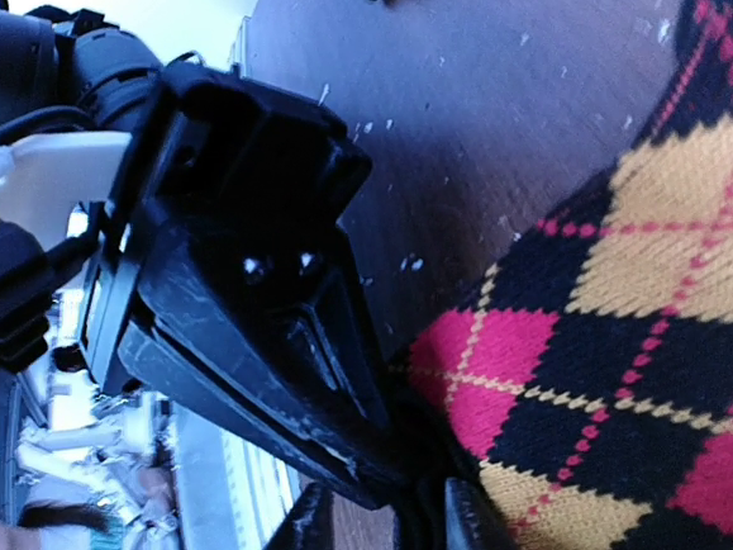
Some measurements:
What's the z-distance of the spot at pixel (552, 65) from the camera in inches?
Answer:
3.5 inches
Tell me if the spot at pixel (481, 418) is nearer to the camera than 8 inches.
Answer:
Yes
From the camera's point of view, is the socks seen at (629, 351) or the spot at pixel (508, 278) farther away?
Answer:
The spot at pixel (508, 278)
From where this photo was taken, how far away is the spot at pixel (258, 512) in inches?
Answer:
9.4 inches
